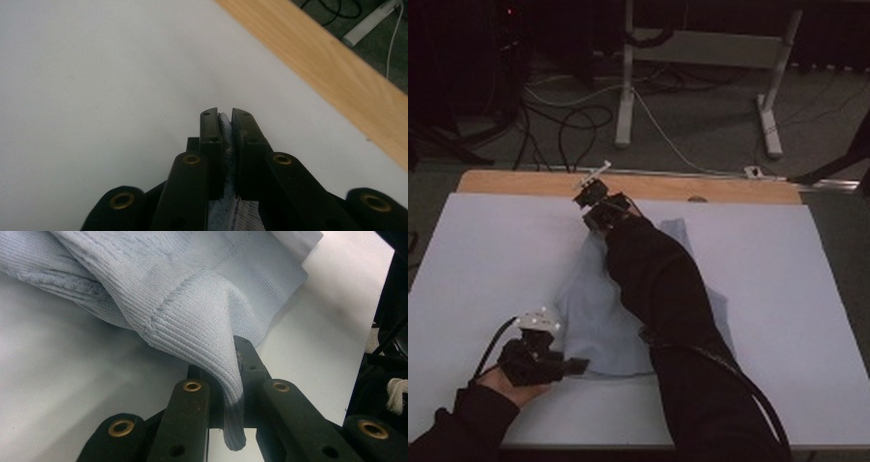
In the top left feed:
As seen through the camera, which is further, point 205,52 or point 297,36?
point 297,36

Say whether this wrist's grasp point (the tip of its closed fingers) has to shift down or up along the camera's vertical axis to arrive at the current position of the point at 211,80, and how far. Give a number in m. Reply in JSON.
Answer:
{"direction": "up", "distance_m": 0.037}

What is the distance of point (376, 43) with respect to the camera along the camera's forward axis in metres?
1.121

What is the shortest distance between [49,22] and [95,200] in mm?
156

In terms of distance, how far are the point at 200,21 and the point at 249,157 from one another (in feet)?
0.538

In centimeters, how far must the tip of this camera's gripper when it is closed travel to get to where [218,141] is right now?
3.3

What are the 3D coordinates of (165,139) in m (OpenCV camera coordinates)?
(-0.029, 0.018, 0.157)

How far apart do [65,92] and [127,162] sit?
74 millimetres

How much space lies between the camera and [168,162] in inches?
5.97

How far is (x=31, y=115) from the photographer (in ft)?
0.495

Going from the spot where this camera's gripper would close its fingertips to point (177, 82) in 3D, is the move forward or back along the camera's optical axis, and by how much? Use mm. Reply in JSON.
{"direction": "forward", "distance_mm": 63}

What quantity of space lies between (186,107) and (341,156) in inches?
5.18

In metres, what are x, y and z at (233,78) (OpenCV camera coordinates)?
(0.026, -0.032, 0.184)

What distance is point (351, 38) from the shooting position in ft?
3.514

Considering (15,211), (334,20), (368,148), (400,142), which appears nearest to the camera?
(15,211)

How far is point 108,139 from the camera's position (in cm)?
15.2

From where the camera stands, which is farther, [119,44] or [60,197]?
[119,44]

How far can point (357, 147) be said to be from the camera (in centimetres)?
17.4

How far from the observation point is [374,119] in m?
0.210

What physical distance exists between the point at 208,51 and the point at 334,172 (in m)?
0.146

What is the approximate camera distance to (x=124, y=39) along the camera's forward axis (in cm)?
18.4

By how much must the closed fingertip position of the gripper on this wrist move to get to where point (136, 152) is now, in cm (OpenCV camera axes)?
(-5.7, 2.0, 3.9)

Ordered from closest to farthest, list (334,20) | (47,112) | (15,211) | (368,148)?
(15,211) < (47,112) < (368,148) < (334,20)

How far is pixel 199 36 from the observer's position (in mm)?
195

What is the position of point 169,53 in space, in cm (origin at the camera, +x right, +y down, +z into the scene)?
(-3.0, -5.5, 18.5)

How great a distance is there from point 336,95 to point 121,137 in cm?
21.0

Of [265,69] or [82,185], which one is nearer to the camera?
[82,185]
